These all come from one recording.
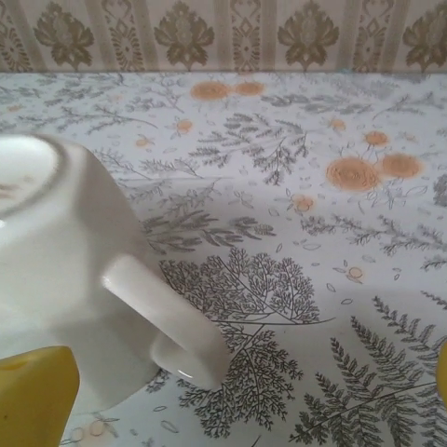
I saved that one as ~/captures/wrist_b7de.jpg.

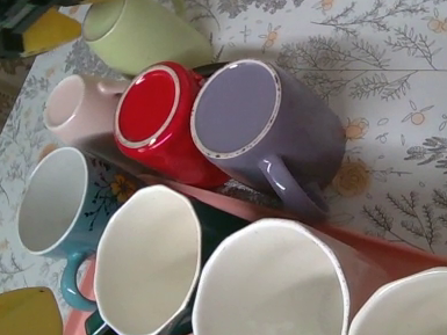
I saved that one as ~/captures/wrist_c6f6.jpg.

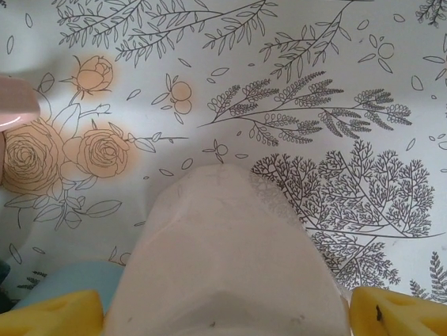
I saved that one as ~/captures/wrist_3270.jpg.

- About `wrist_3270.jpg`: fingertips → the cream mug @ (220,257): 2.6 centimeters
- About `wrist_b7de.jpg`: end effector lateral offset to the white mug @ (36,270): left 6.6 centimeters
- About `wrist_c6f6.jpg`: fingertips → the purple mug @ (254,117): 20.1 centimeters
